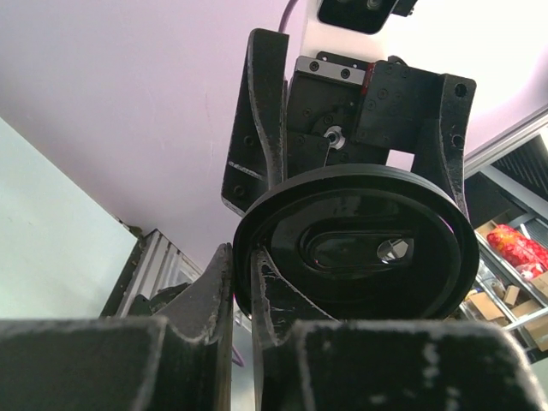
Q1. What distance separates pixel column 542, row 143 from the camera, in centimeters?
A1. approximately 397.7 cm

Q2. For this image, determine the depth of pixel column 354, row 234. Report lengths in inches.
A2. approximately 5.4 in

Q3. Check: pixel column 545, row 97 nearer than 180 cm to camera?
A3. yes

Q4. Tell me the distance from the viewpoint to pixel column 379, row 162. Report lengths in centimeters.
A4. approximately 24.5 cm

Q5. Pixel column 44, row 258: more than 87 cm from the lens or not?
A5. no

